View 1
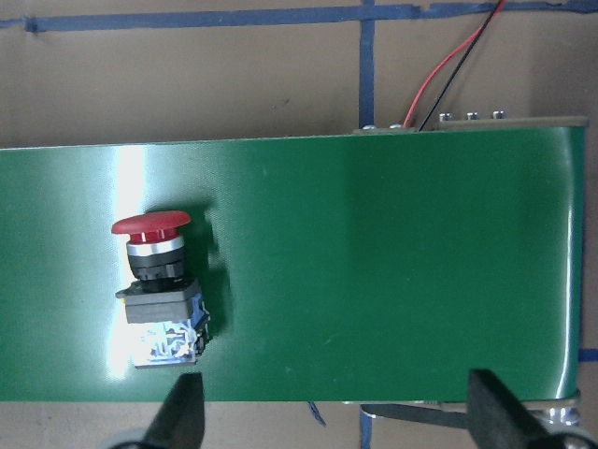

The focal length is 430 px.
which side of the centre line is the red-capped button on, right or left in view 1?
Left
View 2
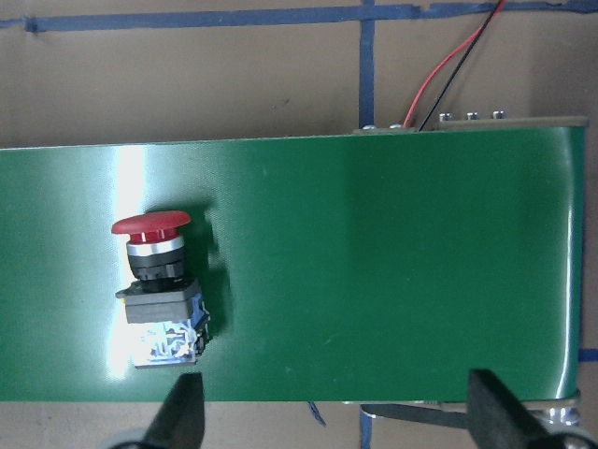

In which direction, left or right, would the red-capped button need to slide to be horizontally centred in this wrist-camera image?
Right
